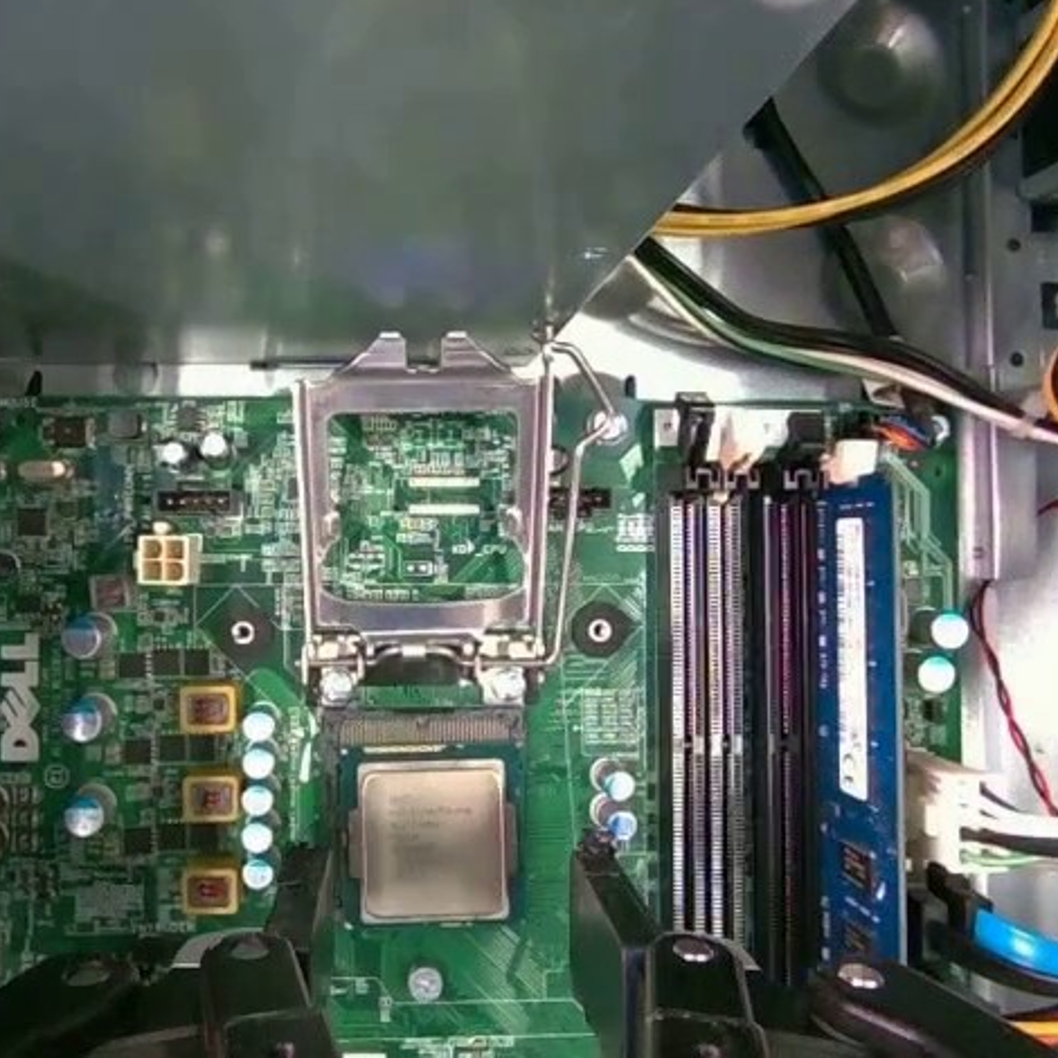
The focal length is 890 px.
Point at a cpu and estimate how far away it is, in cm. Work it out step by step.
Position in the image: (431, 838)
Edges: (428, 759), (431, 921)
Size in the image = sqrt((431 - 428)**2 + (921 - 759)**2) = 162 px
Actual size ~ 3.3 cm
Depth = focal length * actual size / size in the image = 890 * 3.3 / 162 = 18.1 cm
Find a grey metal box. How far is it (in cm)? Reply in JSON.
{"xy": [248, 160], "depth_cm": 9.5}
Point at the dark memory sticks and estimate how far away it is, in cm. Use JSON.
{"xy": [739, 698], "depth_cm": 18.7}
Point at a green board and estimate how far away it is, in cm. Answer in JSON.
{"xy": [23, 656], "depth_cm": 18.7}
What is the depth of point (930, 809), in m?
0.172
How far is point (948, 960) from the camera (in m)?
0.174
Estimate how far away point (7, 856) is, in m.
0.185
